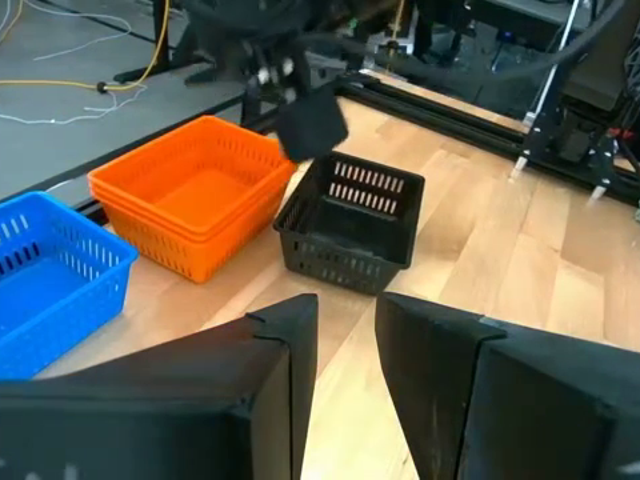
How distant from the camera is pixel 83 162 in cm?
175.4

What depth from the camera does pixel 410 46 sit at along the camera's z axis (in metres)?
2.68

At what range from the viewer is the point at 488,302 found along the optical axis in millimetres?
390

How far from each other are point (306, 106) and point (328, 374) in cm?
18.3

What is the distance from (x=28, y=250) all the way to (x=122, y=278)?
0.337ft

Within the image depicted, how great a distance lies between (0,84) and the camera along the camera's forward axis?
2138mm

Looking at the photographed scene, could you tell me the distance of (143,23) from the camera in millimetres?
3084

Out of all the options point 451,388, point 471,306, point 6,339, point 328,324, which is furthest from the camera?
point 471,306

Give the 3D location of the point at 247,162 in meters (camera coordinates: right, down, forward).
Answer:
(-0.075, -0.080, 0.445)

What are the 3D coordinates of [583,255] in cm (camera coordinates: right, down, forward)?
(28.2, 1.7, 47.1)

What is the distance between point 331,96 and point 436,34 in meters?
3.03

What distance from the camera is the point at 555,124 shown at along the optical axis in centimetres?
61.9

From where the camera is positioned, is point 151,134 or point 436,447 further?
point 151,134

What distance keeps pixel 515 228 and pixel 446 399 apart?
471 mm

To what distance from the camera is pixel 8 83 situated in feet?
7.08

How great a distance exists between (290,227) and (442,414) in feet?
1.02

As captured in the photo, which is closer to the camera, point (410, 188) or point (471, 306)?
point (471, 306)

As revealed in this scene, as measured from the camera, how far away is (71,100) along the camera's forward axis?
6.975ft

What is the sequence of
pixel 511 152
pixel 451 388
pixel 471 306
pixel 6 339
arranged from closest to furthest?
1. pixel 451 388
2. pixel 6 339
3. pixel 471 306
4. pixel 511 152

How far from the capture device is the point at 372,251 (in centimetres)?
42.0

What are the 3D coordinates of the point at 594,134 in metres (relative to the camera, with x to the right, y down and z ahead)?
(0.358, -0.139, 0.576)

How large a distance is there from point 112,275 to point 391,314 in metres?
0.23

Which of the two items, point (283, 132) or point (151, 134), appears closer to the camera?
point (283, 132)
